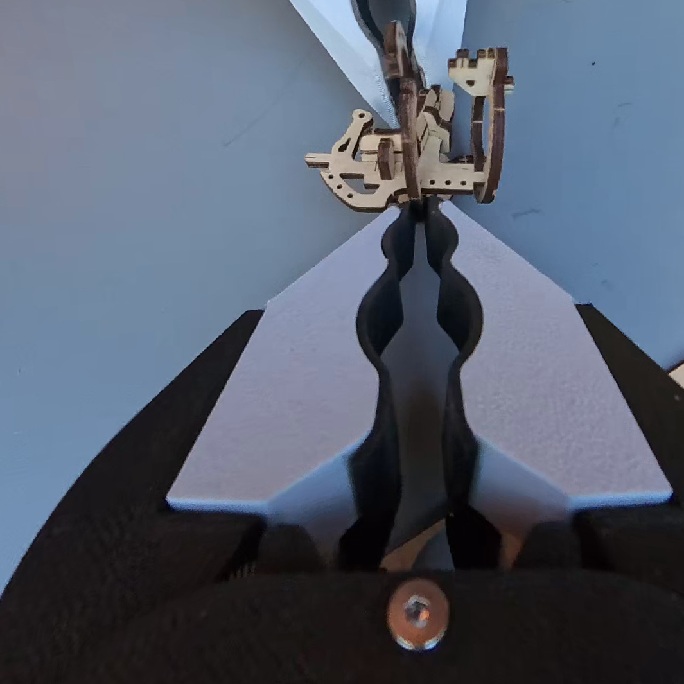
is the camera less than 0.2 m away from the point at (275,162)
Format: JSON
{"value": true}

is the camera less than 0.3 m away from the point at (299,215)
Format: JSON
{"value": true}

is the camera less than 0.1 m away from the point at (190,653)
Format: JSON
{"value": true}

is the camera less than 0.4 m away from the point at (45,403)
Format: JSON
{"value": true}

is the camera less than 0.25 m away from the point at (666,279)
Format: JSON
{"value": true}

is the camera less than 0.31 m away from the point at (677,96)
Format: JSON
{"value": true}

